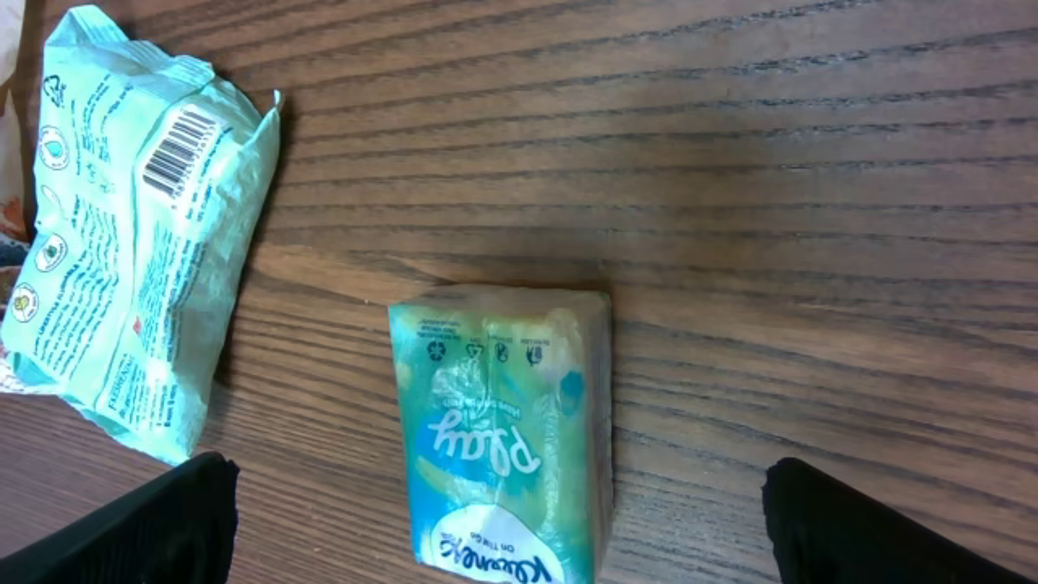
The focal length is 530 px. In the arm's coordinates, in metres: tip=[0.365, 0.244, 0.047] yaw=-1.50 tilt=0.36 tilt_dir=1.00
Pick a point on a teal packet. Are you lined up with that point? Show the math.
Teal packet: at (156, 153)
Spot straight below the gripper: (545, 425)
Offset right in the picture ≈ -0.112 m
Offset up in the picture ≈ 0.060 m
Picture right, in the arm's axes = (cos(yaw), sin(yaw)) = (cos(-1.50), sin(-1.50)) = (0.071, -0.997)
Picture up, in the arm's axes = (-sin(yaw), cos(yaw)) = (0.997, 0.071)
Move = offset right × picture right + offset up × picture up = -0.112 × (0.071, -0.997) + 0.060 × (0.997, 0.071) = (0.052, 0.116) m
New position = tip + move = (0.365, 0.244) + (0.052, 0.116) = (0.417, 0.360) m
Distance to move = √(0.052² + 0.116²) = 0.127 m
Lined up (within 0.02 m)? 0.127 ≥ 0.02, so no
